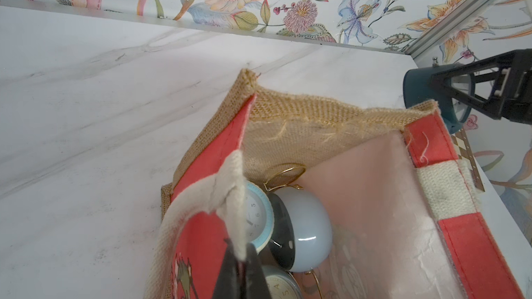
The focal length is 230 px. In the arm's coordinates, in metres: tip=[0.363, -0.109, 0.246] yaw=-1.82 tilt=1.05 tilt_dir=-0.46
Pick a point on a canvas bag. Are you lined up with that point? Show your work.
Canvas bag: pixel (415, 274)
Spot straight below the gripper: (177, 271)
Gap right in the picture ≈ 0.156 m
Gap up in the picture ≈ -0.006 m
Picture right, in the arm's axes = (cos(yaw), sin(yaw)) = (cos(-1.82), sin(-1.82)) = (-0.247, -0.969)
Picture up, in the arm's axes = (-sin(yaw), cos(yaw)) = (0.969, -0.247)
Move = gap right × picture right + gap up × picture up = 0.156 × (-0.247, -0.969) + (-0.006) × (0.969, -0.247) = (-0.044, -0.150) m
New position = tip + move = (0.363, -0.109) + (-0.044, -0.150) = (0.319, -0.259) m
Distance to move = √((-0.044)² + (-0.150)²) = 0.156 m
Lined up (within 0.02 m)? 0.156 ≥ 0.02, so no
